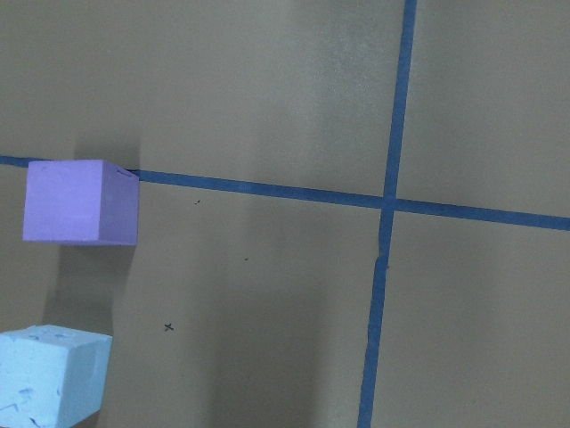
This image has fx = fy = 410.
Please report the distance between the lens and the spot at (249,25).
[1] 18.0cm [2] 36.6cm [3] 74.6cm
2

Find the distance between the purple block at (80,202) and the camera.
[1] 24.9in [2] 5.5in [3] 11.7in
3

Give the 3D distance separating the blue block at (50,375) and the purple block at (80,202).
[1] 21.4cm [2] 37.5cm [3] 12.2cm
3

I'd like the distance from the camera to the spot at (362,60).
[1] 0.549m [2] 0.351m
2

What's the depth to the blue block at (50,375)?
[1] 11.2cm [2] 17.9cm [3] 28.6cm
3

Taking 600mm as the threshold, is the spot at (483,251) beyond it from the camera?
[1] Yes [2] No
2

